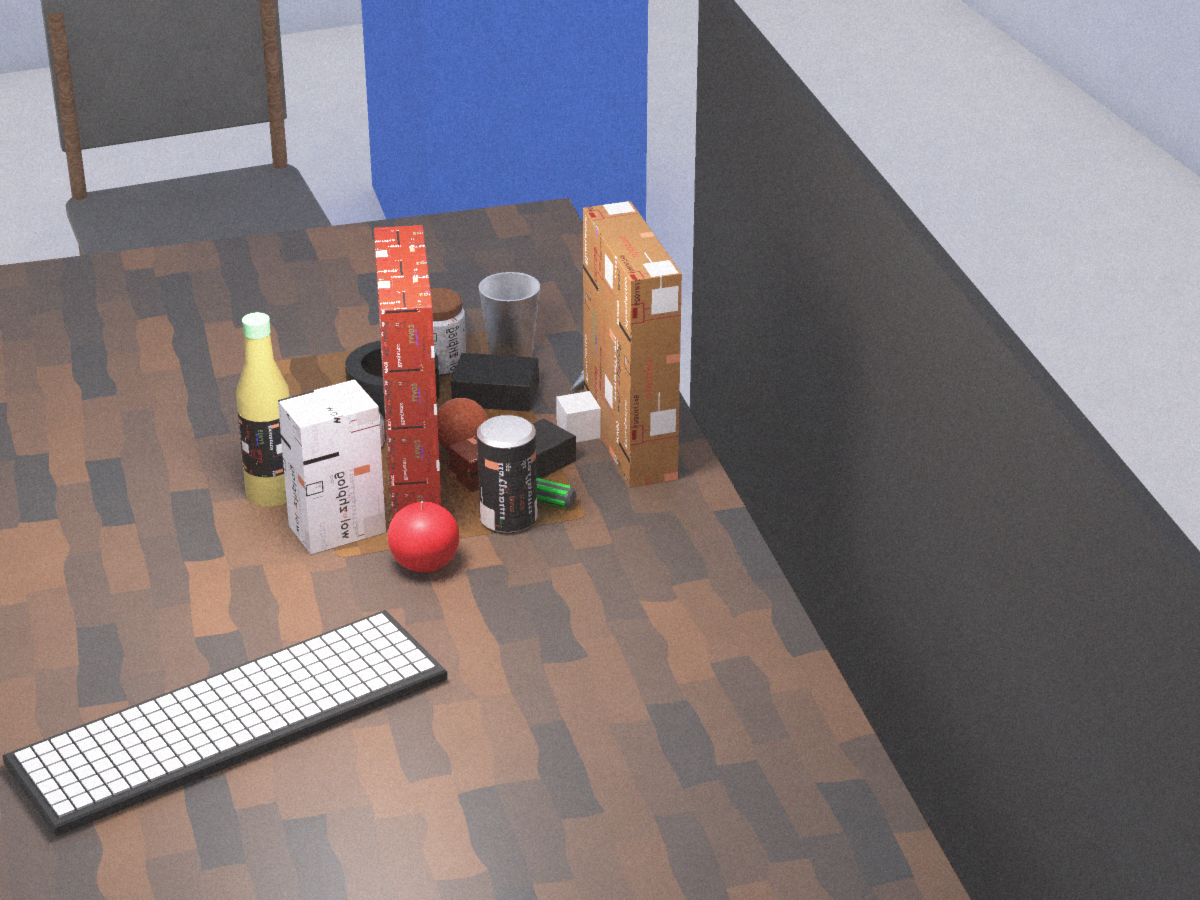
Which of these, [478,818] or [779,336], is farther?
[779,336]

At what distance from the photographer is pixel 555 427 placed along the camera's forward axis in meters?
2.788

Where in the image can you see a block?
(579,415)

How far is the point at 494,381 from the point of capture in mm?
2877

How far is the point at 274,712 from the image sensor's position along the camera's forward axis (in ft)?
7.756

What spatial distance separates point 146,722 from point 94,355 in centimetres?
79.1

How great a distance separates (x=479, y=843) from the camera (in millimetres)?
2224

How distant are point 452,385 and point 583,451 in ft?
0.637

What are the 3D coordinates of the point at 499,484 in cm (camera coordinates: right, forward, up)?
(-11.3, 262.4, -3.9)

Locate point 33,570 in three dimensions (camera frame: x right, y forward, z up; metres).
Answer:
(-0.630, 2.604, -0.134)

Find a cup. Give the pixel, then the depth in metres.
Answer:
(510, 312), 2.924 metres

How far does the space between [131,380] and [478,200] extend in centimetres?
180.6

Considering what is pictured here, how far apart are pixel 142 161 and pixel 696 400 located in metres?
2.362

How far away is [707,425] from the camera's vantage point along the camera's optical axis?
3566 millimetres

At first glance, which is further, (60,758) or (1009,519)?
(1009,519)

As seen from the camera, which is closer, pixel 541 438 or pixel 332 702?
pixel 332 702

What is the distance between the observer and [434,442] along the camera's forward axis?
259.1cm

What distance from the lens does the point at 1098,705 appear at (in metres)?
2.296

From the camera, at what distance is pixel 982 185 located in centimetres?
541.6
